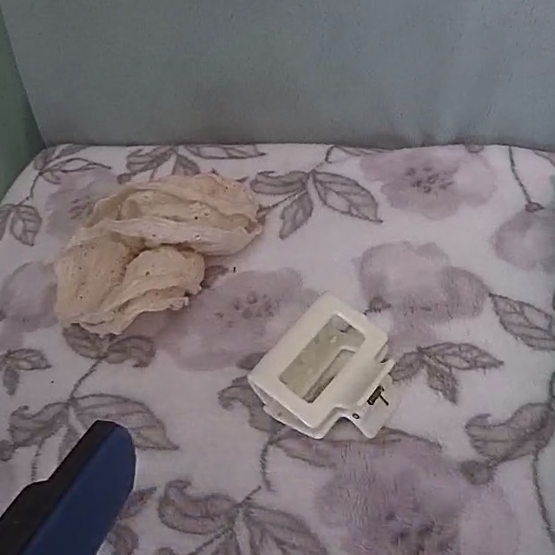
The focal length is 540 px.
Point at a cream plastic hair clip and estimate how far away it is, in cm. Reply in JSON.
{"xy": [329, 368], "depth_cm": 20.6}
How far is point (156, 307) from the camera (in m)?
0.230
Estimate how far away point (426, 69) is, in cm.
27.5
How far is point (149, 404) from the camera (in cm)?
22.7
